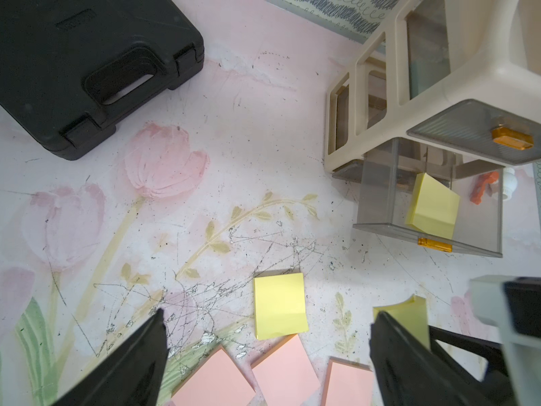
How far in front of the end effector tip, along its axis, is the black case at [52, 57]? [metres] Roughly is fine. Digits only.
0.23

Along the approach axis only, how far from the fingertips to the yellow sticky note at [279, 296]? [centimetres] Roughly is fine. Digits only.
17

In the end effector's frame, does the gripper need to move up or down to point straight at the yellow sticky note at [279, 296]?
down

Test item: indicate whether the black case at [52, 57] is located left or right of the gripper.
left

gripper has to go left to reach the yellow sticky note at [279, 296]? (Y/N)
N

